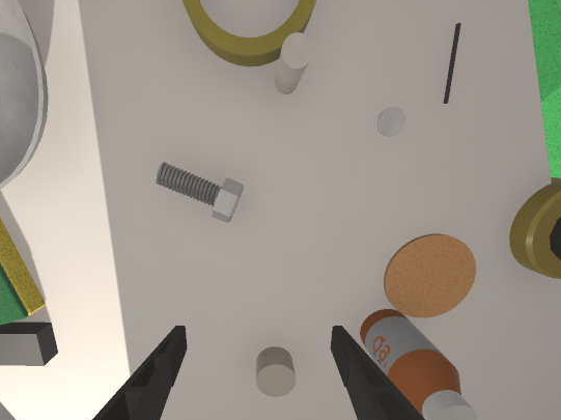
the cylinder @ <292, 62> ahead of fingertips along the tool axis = 44 mm
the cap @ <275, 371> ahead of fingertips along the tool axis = 72 mm
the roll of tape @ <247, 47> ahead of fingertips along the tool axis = 85 mm
